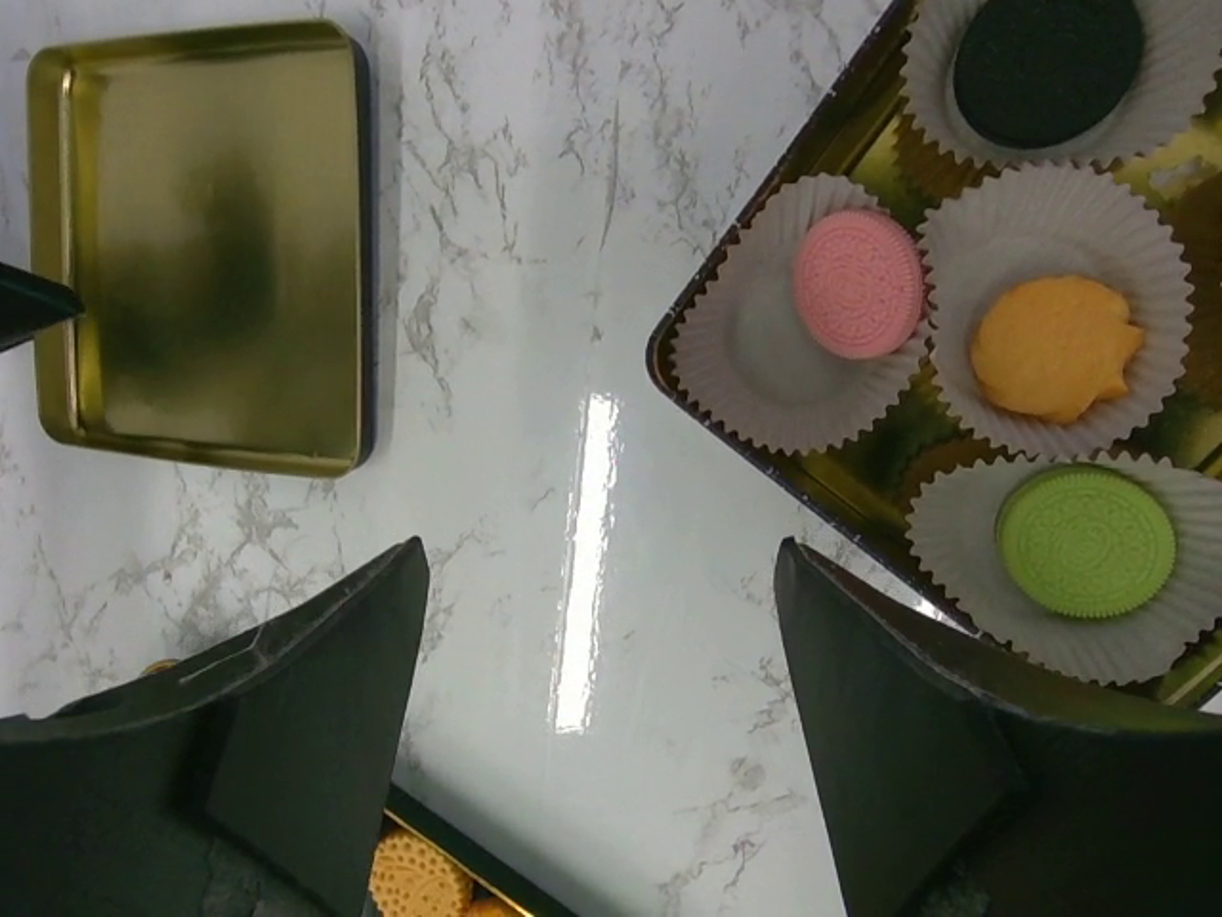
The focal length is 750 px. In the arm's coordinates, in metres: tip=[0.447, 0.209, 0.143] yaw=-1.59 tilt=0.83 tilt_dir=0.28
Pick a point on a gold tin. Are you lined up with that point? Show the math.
Gold tin: pixel (821, 493)
Spot straight below the gripper: (710, 489)
Offset right in the picture ~ 0.041 m
Offset up in the picture ~ 0.005 m
Picture right, in the arm's axes = (cos(yaw), sin(yaw)) = (cos(-1.59), sin(-1.59)) = (-0.019, -1.000)
Picture up, in the arm's axes = (-sin(yaw), cos(yaw)) = (1.000, -0.019)
Move = offset right * picture right + offset up * picture up = 0.041 * (-0.019, -1.000) + 0.005 * (1.000, -0.019) = (0.004, -0.041) m
Target = tip + move = (0.447, 0.209) + (0.004, -0.041) = (0.451, 0.168) m
Length of the move = sqrt(0.004**2 + (-0.041)**2) = 0.041 m
Lined up (within 0.02 m)? 0.041 >= 0.02, so no
